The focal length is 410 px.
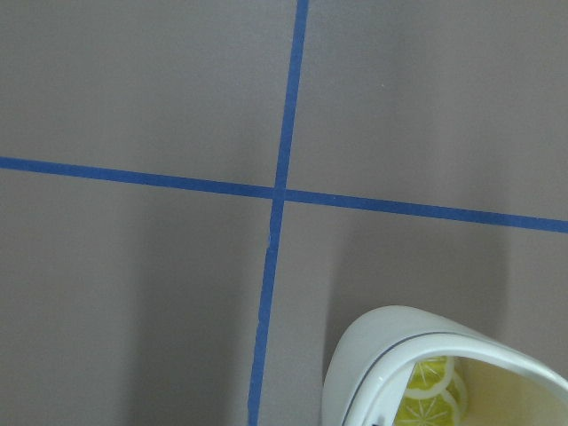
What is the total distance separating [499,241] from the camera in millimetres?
347

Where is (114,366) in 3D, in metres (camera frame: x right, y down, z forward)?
(-0.146, 0.132, 0.349)

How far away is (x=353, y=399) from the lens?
217 millimetres

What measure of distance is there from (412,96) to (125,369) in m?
0.339

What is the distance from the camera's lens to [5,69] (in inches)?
14.34

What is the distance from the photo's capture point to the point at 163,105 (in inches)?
14.13

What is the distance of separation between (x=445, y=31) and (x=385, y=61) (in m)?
0.059

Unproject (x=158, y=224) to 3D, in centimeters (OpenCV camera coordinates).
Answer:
(-10.9, 1.2, 35.4)

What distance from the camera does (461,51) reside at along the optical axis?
35.5 cm

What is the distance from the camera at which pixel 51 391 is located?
1.145 feet

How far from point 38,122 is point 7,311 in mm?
168

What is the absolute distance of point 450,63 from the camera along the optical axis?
355 millimetres

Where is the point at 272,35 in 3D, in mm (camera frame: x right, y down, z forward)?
(-12, -154, 360)

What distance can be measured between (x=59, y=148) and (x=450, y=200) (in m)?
0.342

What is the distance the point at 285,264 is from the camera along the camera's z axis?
0.350 m

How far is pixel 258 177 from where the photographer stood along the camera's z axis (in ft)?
1.161

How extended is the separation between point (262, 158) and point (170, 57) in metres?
0.121

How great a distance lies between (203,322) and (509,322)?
0.845ft
